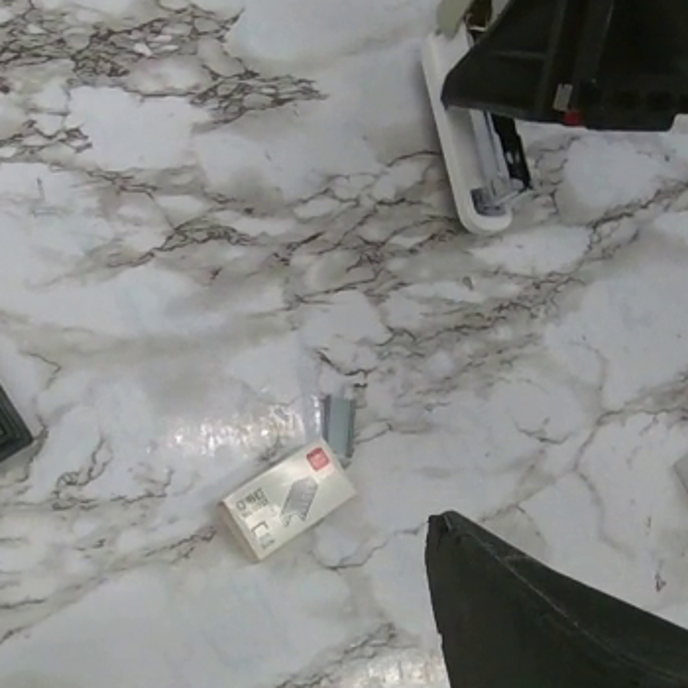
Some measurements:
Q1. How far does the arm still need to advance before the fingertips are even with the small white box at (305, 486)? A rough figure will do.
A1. 0.11 metres in the pointing direction.

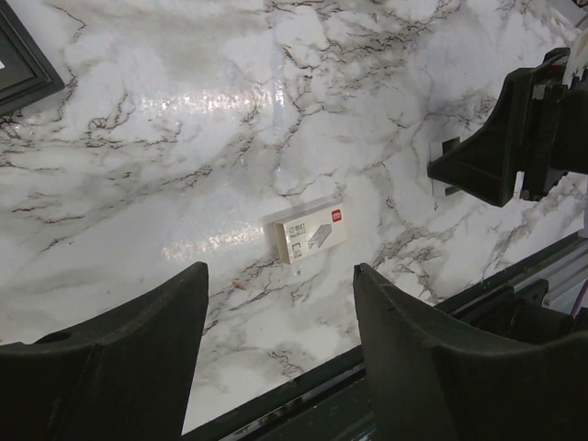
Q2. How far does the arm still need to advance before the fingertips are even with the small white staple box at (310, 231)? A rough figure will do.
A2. 0.08 metres in the pointing direction.

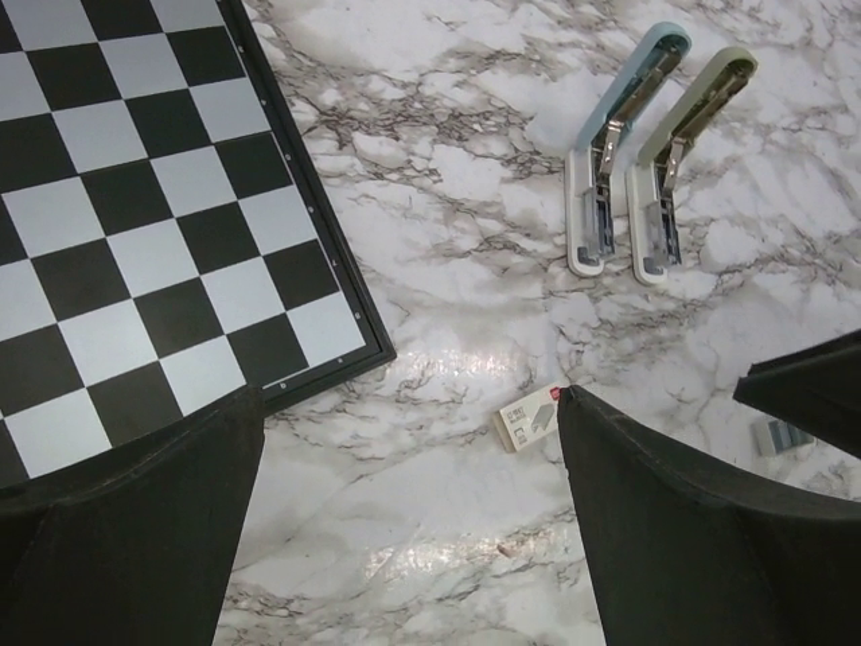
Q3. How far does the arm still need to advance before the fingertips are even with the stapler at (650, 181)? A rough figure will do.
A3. 0.28 metres in the pointing direction.

